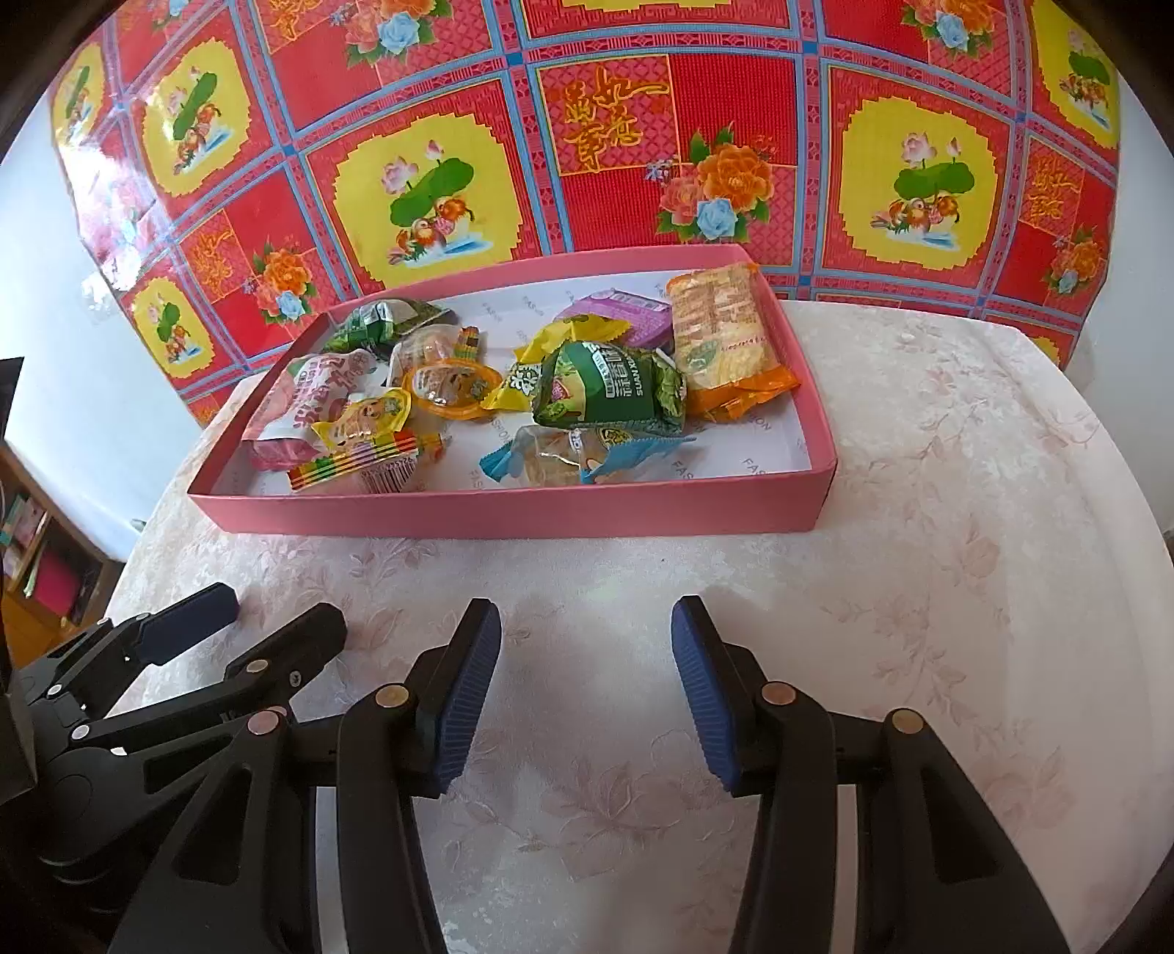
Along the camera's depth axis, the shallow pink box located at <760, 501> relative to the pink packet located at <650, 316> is closer.
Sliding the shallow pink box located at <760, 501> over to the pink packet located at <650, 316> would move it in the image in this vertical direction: up.
